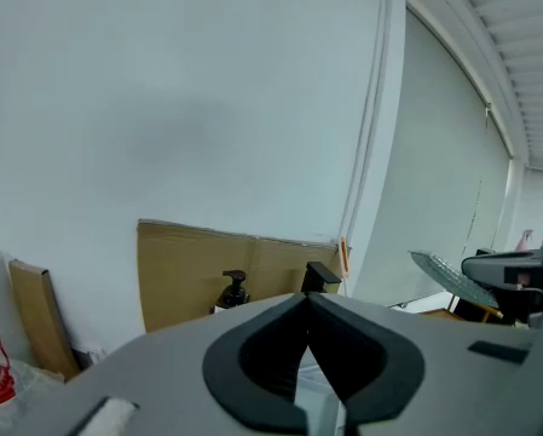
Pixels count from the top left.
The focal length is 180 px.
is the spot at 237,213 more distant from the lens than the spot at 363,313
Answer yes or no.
yes

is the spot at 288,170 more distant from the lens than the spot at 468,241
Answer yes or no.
no

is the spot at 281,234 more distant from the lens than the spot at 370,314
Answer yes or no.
yes

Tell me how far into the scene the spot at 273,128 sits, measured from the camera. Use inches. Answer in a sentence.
Along the camera's viewing axis, the spot at 273,128 is 17.7 inches out.

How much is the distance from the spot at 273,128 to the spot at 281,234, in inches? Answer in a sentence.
The actual distance between the spot at 273,128 and the spot at 281,234 is close to 11.4 inches.

